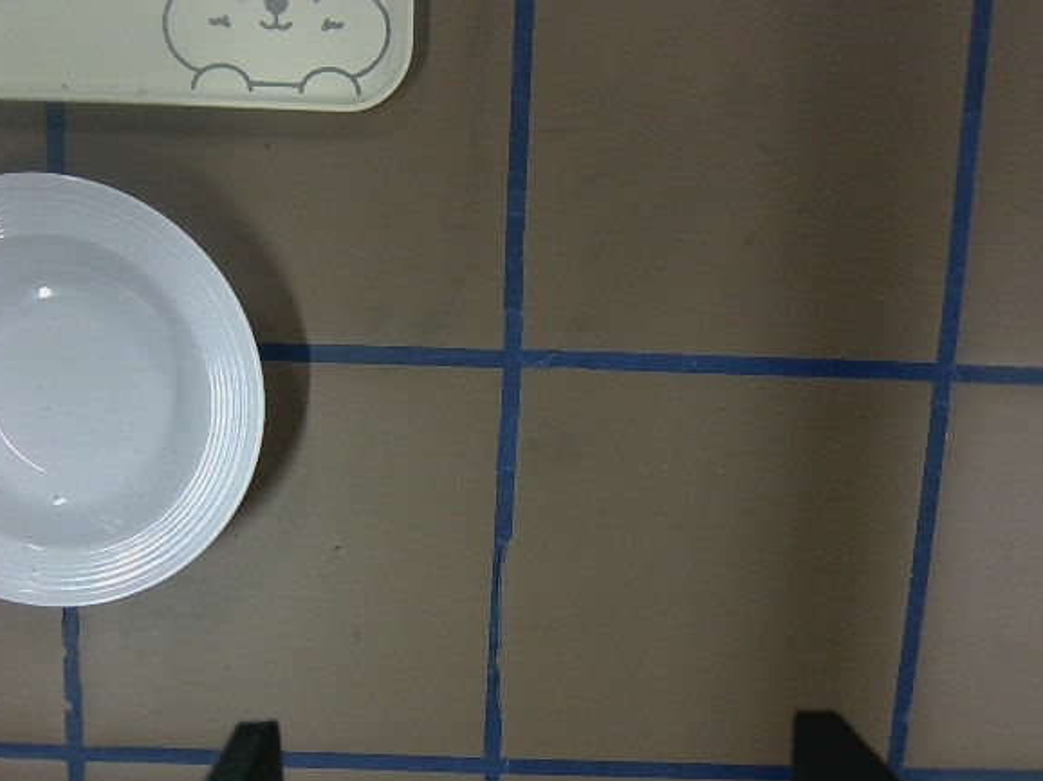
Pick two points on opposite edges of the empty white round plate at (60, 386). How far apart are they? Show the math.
Physical span ≈ 22.1 cm
Edge pixels: (76, 177), (76, 605)
Span in pixels = 605 − 177 = 428 px
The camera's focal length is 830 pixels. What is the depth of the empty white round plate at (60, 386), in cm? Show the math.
Depth = focal length × physical span / span in pixels = 830 × 22.1 / 428 = 42.9 cm
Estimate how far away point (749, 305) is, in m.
0.45
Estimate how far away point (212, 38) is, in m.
0.43
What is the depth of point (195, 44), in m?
0.43
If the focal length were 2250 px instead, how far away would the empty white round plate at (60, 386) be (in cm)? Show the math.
Depth = focal length × physical span / span in pixels = 2250 × 22.1 / 428 = 116.2 cm
